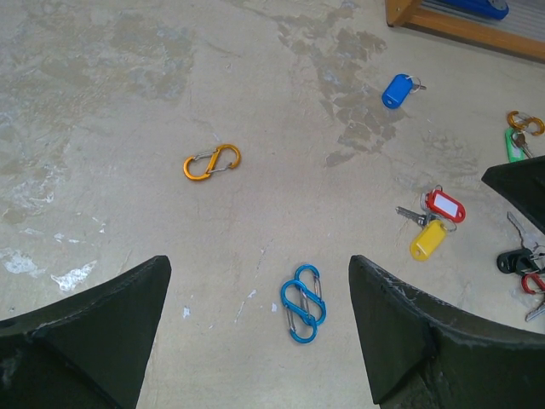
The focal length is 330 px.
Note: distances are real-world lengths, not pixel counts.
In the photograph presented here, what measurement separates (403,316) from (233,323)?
0.668 feet

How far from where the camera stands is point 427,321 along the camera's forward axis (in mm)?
76

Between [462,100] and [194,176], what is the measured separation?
322 mm

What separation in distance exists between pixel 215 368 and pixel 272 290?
7.5 cm

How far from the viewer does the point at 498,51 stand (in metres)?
0.42

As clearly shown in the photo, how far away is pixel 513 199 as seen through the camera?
240 millimetres

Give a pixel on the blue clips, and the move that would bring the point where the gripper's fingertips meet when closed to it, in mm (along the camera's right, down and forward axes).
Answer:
(302, 303), offset (30, 57, 134)

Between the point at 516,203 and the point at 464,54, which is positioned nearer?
the point at 516,203

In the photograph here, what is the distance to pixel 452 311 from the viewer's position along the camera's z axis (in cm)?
8.4

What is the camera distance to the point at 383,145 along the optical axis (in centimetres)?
34.2

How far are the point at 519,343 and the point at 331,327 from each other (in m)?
0.26

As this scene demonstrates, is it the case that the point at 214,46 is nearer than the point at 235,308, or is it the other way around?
the point at 235,308

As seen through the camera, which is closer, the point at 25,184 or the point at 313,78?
the point at 25,184

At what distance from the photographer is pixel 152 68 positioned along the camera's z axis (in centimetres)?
29.6

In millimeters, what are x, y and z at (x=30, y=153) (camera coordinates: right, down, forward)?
(-193, -42, 256)

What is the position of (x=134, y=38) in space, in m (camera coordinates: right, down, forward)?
(-0.130, -0.153, 0.298)

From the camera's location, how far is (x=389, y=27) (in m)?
0.38

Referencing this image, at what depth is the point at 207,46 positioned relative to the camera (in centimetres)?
31.5
